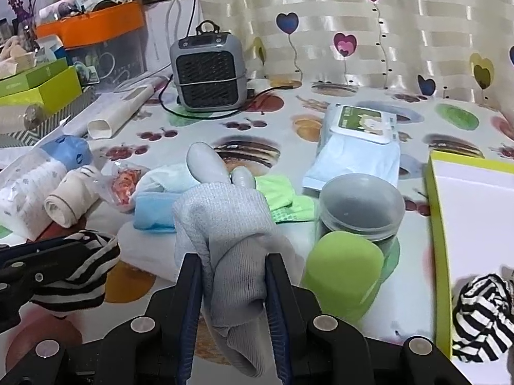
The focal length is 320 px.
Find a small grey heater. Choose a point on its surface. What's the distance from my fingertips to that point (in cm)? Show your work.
Where the fingertips would meet: pixel (231, 271), depth ≈ 12.9 cm
Small grey heater: pixel (206, 61), depth ≈ 46.7 cm
Forward = object depth − fingertip depth = 46.7 − 12.9 = 33.8 cm
Right of the fingertips ≈ -3.6 cm
Down from the fingertips ≈ -22.8 cm
Straight-line distance = √(forward² + right² + down²) = √(33.8² + (-3.6)² + (-22.8)²) = 40.9 cm
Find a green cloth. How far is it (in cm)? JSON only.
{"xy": [289, 207], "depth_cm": 31.5}
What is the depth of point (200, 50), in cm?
45.7
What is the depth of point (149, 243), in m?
0.267
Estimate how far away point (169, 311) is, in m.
0.085
